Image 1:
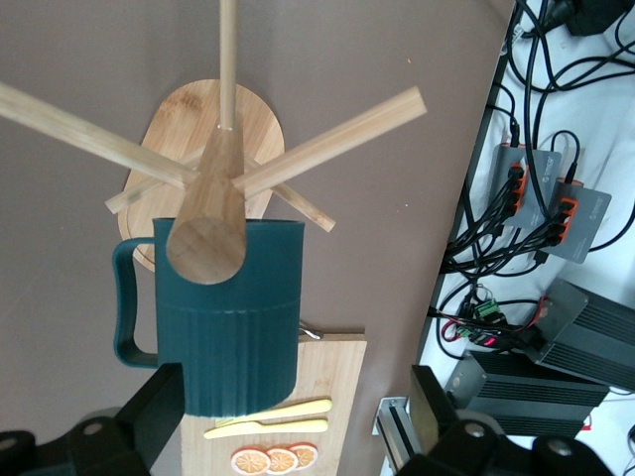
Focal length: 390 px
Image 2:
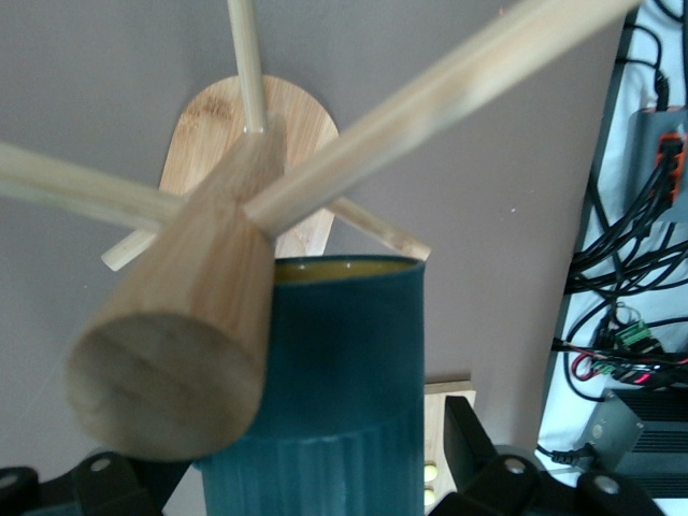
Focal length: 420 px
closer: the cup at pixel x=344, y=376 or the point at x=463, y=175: cup at pixel x=344, y=376
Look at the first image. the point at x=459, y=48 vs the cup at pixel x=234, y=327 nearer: cup at pixel x=234, y=327
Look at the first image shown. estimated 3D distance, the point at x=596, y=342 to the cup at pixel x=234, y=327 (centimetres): 58.9
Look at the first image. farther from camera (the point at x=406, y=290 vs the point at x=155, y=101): point at x=406, y=290
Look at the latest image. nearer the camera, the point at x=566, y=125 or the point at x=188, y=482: point at x=566, y=125
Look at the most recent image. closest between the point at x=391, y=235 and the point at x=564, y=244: point at x=391, y=235
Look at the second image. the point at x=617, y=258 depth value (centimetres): 39.1
